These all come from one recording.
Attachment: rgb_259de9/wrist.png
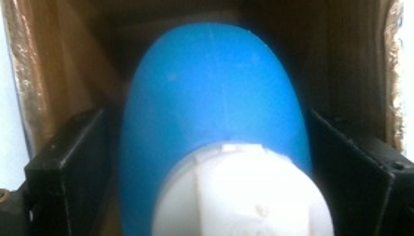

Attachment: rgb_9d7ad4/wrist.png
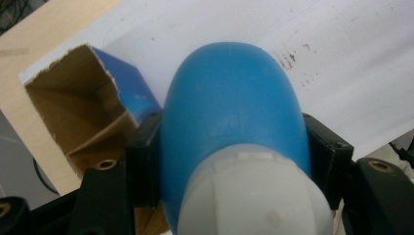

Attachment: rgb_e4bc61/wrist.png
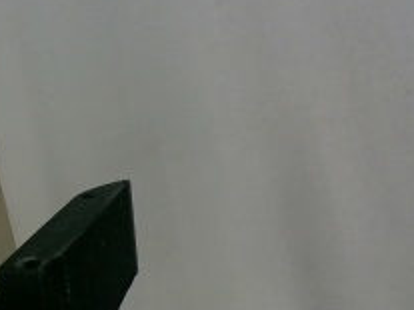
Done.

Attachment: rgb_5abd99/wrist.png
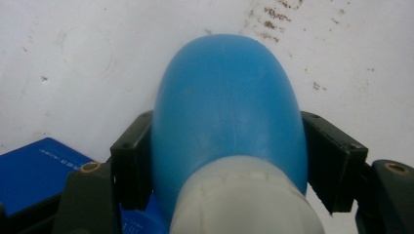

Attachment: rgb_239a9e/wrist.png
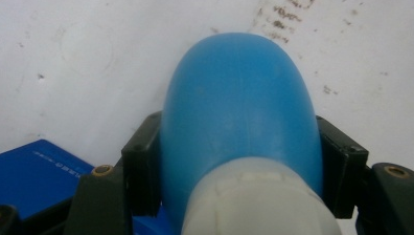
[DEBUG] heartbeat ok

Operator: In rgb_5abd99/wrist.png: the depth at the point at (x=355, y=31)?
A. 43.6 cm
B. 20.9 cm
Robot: B
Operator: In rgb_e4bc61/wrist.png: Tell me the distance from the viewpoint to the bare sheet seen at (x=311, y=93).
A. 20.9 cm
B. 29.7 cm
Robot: A
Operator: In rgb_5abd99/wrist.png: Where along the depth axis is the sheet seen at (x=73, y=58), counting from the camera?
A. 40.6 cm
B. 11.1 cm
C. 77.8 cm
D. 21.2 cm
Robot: D
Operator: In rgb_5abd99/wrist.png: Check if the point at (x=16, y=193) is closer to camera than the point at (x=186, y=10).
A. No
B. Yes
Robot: B
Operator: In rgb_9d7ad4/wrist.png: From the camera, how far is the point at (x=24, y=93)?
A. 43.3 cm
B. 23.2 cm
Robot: A
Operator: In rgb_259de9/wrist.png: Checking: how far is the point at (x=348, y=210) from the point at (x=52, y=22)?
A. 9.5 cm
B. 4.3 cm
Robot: A
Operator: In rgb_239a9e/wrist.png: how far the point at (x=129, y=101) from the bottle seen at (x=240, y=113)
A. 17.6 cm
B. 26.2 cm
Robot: A
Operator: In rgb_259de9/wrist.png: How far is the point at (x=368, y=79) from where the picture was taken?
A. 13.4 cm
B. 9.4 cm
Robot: B
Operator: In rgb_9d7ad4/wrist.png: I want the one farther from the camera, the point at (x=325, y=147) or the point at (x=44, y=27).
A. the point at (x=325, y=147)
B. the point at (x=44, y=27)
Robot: B
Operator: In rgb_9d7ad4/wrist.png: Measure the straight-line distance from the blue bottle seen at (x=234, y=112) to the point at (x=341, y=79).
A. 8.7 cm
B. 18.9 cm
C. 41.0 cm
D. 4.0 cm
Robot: C
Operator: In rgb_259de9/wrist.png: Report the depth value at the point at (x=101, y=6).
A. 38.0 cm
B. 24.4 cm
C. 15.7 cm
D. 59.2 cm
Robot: C
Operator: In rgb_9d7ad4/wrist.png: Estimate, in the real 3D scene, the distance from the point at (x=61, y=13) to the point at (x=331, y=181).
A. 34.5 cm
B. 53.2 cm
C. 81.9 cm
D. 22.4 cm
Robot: B
